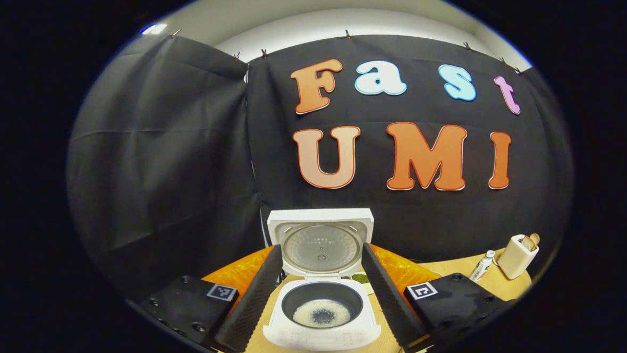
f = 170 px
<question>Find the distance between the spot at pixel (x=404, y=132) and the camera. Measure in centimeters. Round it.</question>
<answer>~58 cm</answer>
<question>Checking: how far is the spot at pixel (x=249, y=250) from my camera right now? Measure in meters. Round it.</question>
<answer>~0.83 m</answer>
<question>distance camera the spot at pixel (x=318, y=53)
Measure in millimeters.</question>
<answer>~714 mm</answer>
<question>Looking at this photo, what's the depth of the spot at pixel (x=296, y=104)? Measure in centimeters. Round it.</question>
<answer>~80 cm</answer>
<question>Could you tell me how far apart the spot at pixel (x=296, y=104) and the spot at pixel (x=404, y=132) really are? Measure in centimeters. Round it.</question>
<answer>~54 cm</answer>
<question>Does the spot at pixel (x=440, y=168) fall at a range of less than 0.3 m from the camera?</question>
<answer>Nope</answer>
